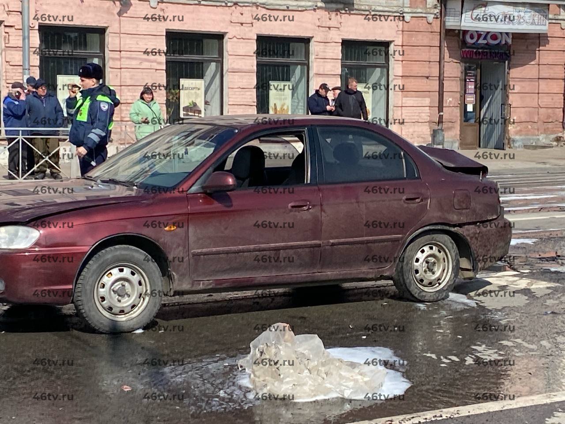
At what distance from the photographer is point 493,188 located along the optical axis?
8.33m

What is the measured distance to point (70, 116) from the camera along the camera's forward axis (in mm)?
19922

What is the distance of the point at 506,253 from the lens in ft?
27.5

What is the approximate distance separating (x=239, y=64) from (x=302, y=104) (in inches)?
87.9

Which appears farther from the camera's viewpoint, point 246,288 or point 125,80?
point 125,80

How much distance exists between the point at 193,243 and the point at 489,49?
75.3 ft

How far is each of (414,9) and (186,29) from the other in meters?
6.97

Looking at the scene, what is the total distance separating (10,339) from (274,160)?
95.1 inches

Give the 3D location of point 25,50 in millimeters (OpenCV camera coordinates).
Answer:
(-5257, -3298, 19875)

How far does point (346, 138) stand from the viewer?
25.3ft

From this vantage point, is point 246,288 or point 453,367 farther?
point 246,288

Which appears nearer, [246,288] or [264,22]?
[246,288]

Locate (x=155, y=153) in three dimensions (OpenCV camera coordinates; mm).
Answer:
(-999, -459, 7629)

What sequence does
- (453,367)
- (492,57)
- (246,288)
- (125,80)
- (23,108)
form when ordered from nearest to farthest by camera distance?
(453,367) < (246,288) < (23,108) < (125,80) < (492,57)

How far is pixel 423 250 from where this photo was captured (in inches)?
314

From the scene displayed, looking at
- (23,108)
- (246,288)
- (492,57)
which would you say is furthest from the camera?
(492,57)

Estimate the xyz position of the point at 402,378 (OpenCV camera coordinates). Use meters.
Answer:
(0.72, 0.99, 5.78)

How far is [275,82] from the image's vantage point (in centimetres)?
2498

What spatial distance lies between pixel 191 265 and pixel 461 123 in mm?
22375

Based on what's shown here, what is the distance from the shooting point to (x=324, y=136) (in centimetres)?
760

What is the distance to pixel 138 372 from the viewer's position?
19.2ft

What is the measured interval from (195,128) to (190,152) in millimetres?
435

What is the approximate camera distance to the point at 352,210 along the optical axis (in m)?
7.48
